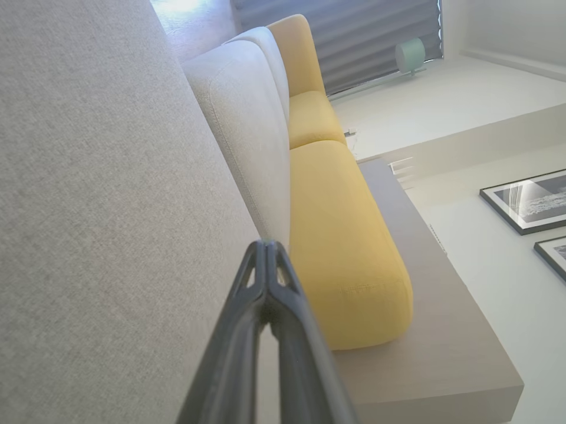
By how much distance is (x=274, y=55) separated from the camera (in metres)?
1.985

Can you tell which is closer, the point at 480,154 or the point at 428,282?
the point at 428,282

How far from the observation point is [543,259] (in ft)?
4.352

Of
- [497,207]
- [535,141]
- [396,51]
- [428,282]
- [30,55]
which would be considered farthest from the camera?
[396,51]

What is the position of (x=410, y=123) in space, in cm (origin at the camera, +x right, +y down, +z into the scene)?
(96.4, -67.2, 226.6)

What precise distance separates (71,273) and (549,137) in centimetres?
263.7

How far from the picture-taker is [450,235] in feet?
5.280

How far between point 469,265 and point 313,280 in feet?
3.269

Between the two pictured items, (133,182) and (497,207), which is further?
(497,207)

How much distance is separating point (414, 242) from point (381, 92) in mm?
2352

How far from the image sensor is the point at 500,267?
1.361 m

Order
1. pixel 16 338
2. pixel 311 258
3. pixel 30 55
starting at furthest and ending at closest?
pixel 311 258 → pixel 30 55 → pixel 16 338

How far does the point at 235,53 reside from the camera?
0.936 metres

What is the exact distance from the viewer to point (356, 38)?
333.9 cm

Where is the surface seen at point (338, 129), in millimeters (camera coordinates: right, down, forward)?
(348, -528, 1890)

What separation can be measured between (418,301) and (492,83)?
7.529 feet

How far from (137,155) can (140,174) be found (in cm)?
1.6

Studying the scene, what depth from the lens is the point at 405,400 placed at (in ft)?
2.634

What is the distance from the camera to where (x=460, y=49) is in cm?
338.5

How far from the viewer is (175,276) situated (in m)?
0.227

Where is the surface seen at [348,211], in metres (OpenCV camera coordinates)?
(0.235, -0.003, 1.068)

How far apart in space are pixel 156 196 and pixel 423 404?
95.5 centimetres

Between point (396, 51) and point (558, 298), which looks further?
point (396, 51)
